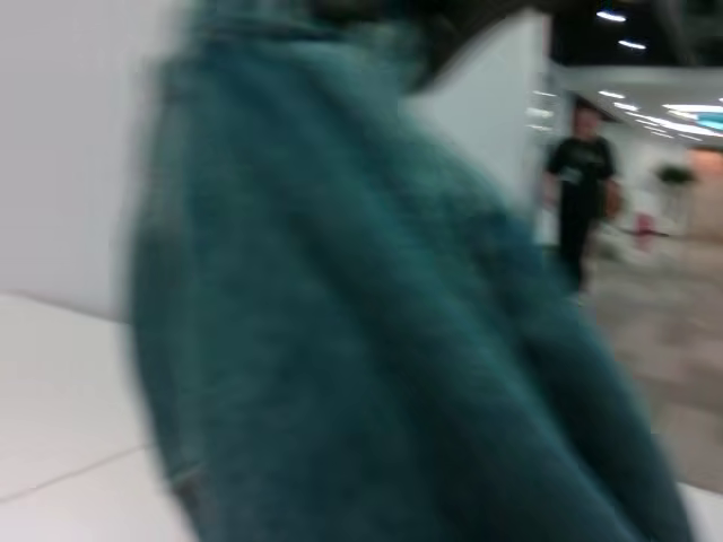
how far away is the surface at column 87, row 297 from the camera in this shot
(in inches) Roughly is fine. 35 inches
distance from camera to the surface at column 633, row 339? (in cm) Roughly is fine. 325 centimeters
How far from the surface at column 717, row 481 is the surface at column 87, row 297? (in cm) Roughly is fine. 168 centimeters
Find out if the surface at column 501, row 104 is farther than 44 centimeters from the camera yes
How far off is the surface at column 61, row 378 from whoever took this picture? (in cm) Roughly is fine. 65 centimeters
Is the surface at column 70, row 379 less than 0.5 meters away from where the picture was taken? no
